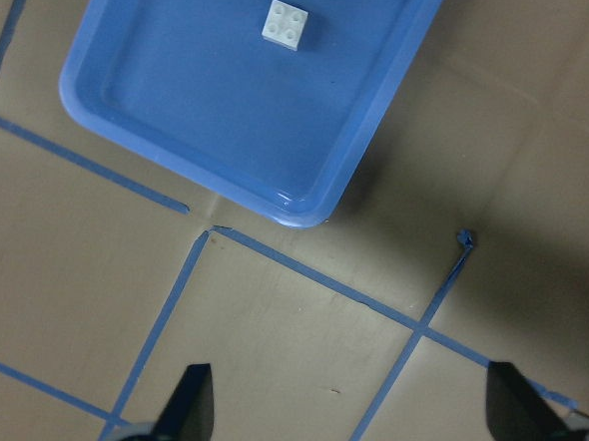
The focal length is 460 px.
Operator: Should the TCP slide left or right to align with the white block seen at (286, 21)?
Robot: Aligning the TCP with the white block seen at (286, 21) requires a shift to the left.
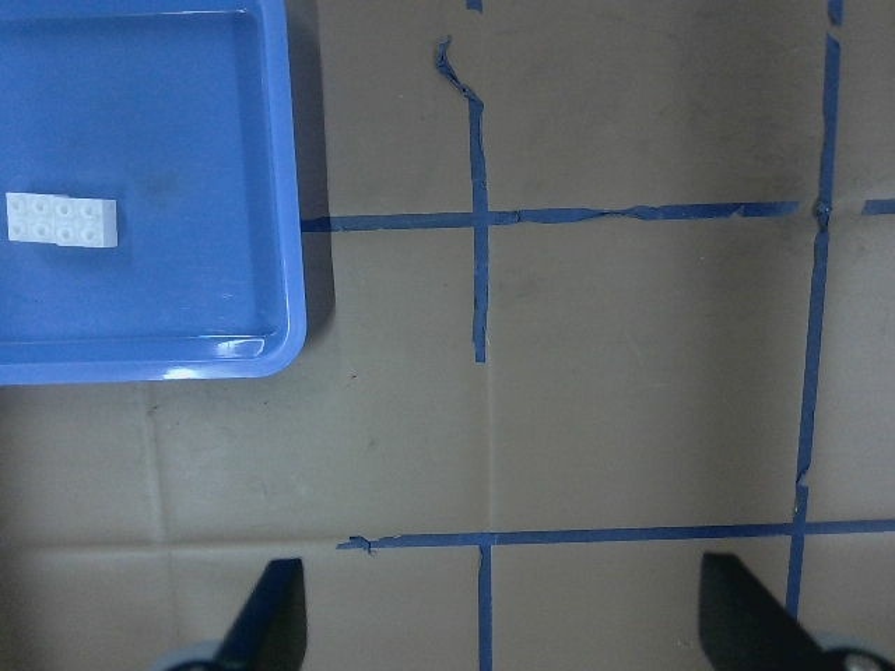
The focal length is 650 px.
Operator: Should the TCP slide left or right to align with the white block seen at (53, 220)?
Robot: Aligning the TCP with the white block seen at (53, 220) requires a shift to the left.
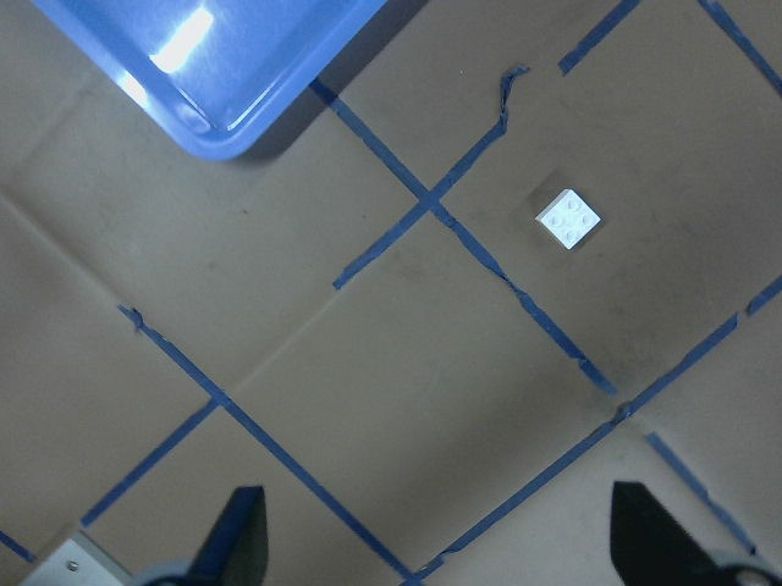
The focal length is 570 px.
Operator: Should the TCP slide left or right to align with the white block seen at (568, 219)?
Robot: Aligning the TCP with the white block seen at (568, 219) requires a shift to the right.
